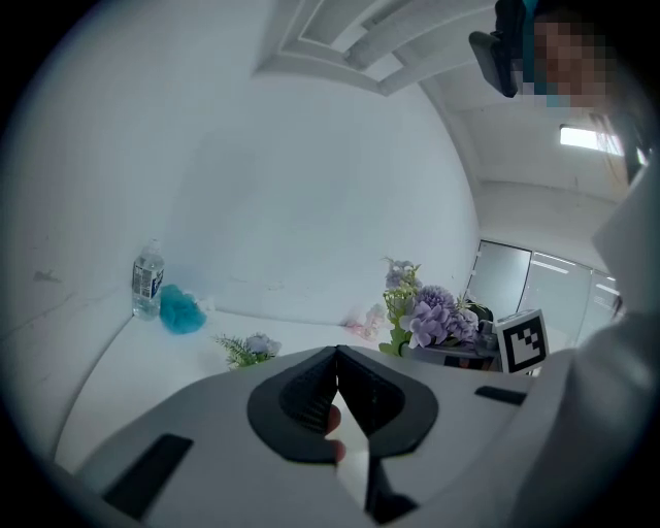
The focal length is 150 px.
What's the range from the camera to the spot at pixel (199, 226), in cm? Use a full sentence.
The spot at pixel (199, 226) has a depth from the camera of 37.3 centimetres.

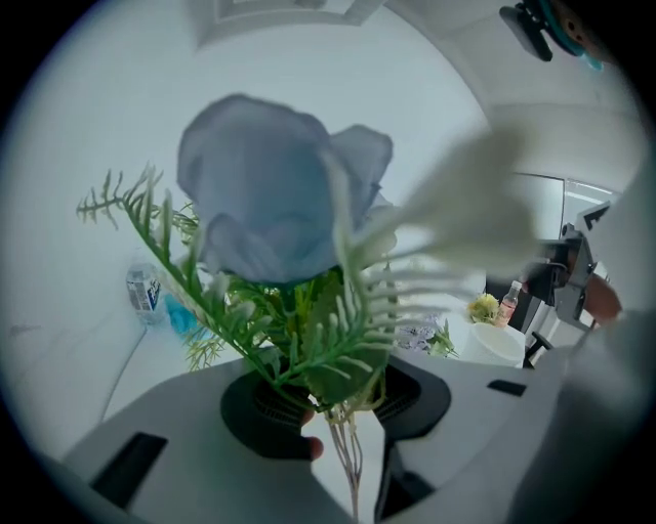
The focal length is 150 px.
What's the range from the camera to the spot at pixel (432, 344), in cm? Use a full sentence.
The spot at pixel (432, 344) has a depth from the camera of 27.7 centimetres.

